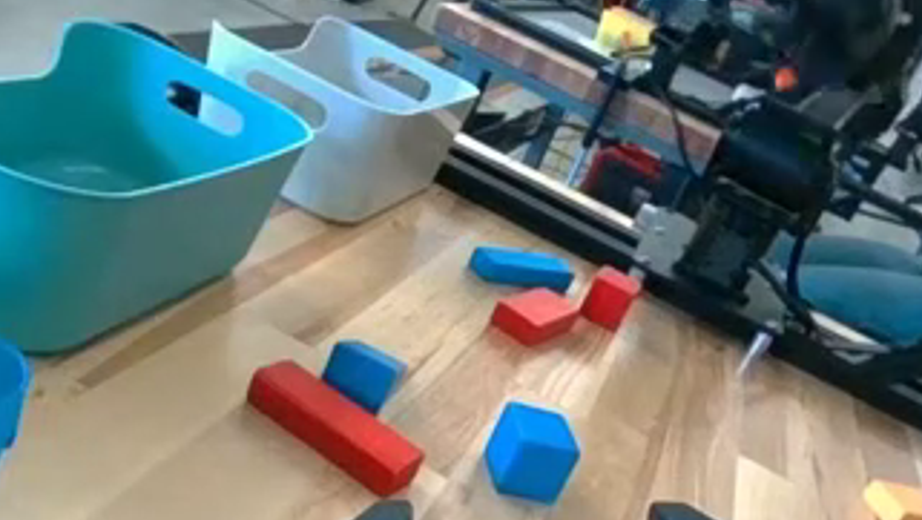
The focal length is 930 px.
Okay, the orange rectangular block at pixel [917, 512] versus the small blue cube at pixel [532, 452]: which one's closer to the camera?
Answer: The small blue cube is the nearer one.
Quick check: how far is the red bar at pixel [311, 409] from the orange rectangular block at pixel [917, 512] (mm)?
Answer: I'd say 365 mm.
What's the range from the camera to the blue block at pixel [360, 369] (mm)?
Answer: About 411 mm.
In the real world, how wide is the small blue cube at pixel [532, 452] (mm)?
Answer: About 41 mm.
